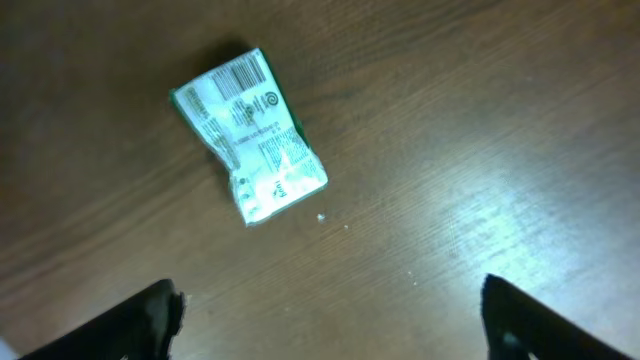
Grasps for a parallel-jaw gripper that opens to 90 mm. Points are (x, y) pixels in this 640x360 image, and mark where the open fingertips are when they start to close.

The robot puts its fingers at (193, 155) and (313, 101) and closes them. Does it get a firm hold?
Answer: Yes

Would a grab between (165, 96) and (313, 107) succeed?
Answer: Yes

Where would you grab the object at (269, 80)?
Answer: [[207, 164], [312, 109]]

